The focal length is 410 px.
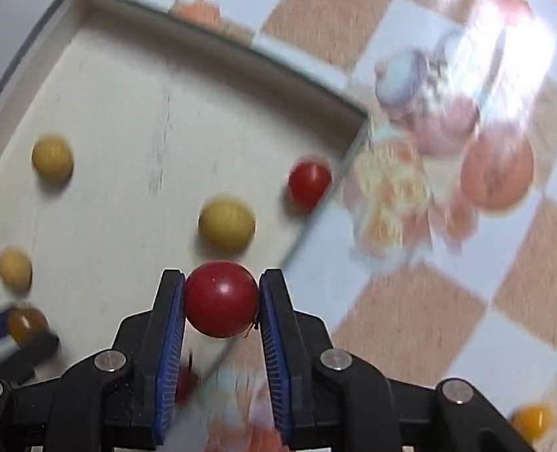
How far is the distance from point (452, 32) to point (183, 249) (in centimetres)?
19.8

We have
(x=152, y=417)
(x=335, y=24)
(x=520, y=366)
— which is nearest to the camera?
(x=152, y=417)

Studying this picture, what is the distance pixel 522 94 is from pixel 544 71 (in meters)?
0.026

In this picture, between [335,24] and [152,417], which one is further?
[335,24]

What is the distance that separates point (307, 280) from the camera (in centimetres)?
20.7

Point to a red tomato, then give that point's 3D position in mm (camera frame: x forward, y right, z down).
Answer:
[220,300], at (107, -15, 20)

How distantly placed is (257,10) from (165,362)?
0.716ft

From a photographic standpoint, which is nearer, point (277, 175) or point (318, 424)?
point (318, 424)

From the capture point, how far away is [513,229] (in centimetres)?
19.1

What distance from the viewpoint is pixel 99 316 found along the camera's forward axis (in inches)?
8.49

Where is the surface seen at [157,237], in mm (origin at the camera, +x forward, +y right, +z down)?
(215, -65, 7)

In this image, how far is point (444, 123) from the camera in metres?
0.202

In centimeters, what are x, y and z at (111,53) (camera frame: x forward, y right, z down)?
(22.8, -10.5, -11.0)

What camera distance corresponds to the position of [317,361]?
79mm

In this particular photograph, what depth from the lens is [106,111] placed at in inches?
8.83

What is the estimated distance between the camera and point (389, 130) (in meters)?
0.207

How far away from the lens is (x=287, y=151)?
0.210 m

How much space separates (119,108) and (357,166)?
0.467 ft
